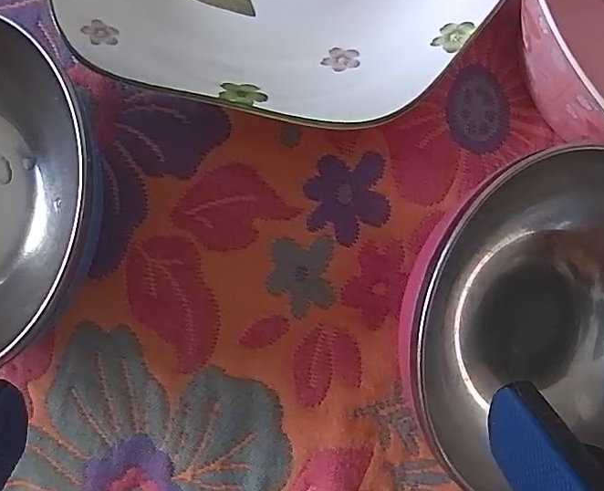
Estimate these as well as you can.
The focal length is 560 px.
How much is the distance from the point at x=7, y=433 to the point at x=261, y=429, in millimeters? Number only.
137
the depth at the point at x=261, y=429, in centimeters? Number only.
21.8
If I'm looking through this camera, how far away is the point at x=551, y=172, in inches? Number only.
6.7
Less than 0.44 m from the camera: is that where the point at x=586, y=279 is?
Yep.
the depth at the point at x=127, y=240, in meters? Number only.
0.216
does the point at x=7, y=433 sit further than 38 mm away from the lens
Yep.
